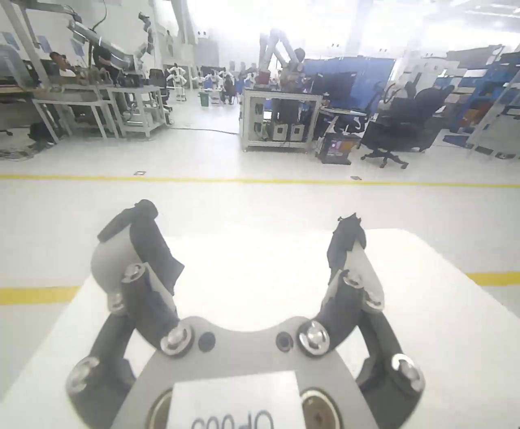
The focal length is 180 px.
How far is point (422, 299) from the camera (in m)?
0.440
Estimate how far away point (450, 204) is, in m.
2.115
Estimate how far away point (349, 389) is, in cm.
5.0
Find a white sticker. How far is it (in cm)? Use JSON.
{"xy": [261, 401], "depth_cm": 4.8}
